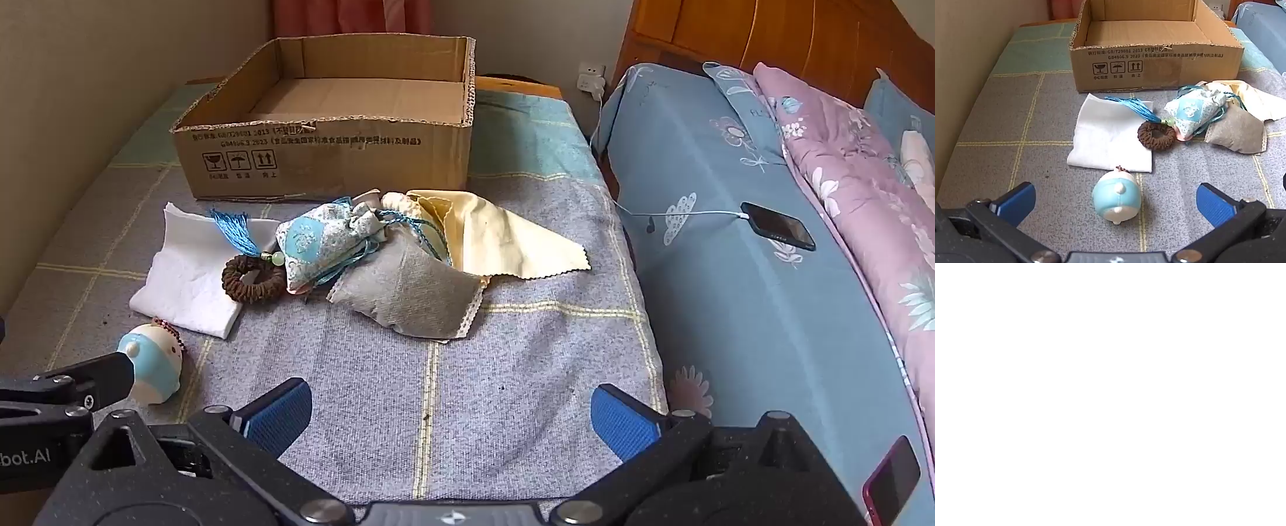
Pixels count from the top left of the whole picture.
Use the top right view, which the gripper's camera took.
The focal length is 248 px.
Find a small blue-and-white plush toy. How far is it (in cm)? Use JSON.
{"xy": [1117, 199], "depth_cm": 20.9}
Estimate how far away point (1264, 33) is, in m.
0.873
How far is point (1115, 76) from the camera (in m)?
0.349
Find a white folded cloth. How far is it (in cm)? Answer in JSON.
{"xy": [1109, 131], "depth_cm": 30.9}
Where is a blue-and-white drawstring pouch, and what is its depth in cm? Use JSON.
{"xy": [1192, 111], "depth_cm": 28.3}
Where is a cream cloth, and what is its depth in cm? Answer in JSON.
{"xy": [1267, 99], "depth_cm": 34.2}
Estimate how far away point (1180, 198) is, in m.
0.251
